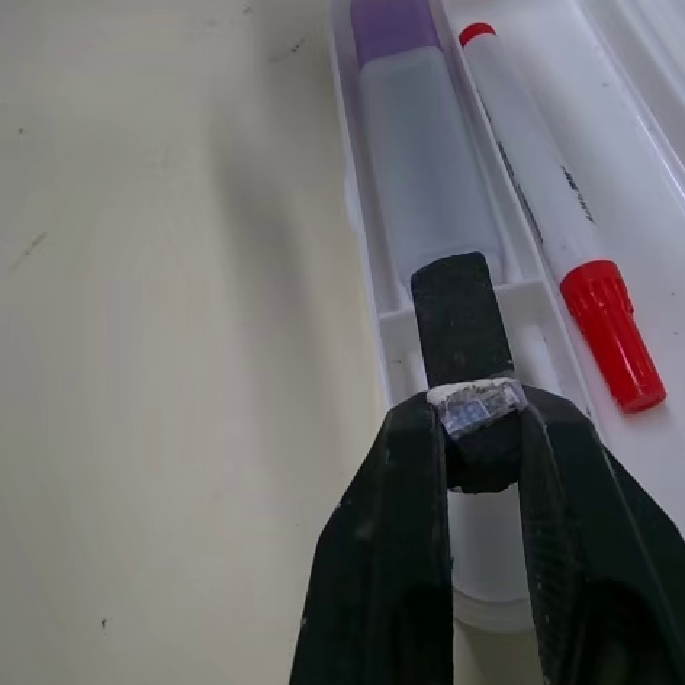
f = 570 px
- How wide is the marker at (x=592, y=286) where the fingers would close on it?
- 1.4 cm
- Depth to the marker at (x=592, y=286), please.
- 12.8 cm
